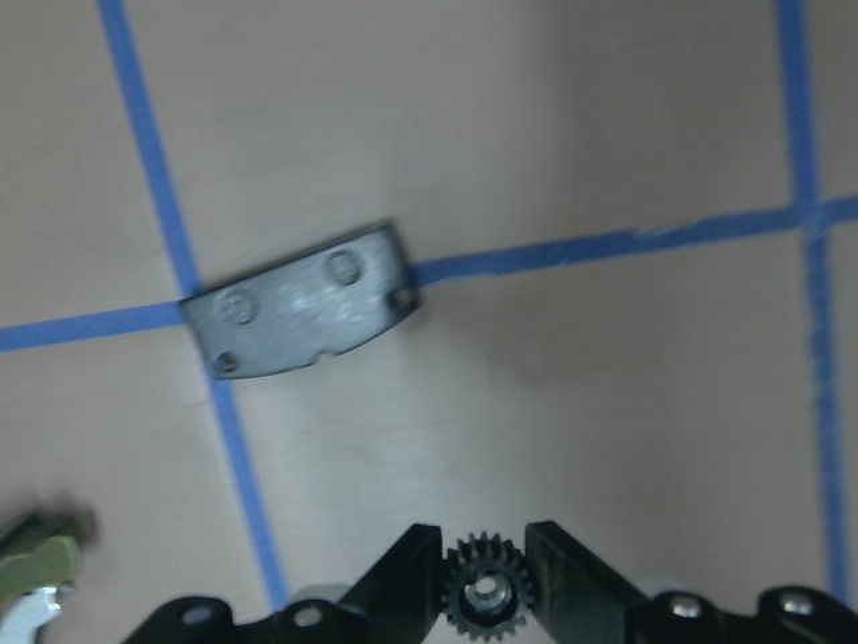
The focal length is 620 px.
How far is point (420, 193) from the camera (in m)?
0.237
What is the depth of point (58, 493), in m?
0.272
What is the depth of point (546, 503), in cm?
26.3
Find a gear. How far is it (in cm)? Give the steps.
Location: (469, 603)
Opposite edges: (446, 582), (532, 593)
Apparent span = √((532 − 446)² + (593 − 582)²) = 87 px
Physical span ≈ 1.7 cm
Distance from the camera = focal length × physical span / apparent span = 620 × 1.7 / 87 = 12.1 cm
